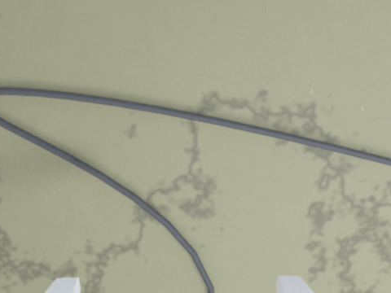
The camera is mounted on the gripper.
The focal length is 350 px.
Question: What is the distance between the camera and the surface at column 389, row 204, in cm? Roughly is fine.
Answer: 27 cm.

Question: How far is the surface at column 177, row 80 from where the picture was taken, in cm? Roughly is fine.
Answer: 23 cm.

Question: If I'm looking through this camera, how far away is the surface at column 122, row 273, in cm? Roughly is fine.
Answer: 27 cm.

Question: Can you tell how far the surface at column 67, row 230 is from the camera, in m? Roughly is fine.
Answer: 0.25 m.

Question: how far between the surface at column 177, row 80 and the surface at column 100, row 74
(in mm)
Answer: 50 mm.

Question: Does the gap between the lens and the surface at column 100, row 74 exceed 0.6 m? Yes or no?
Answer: No.

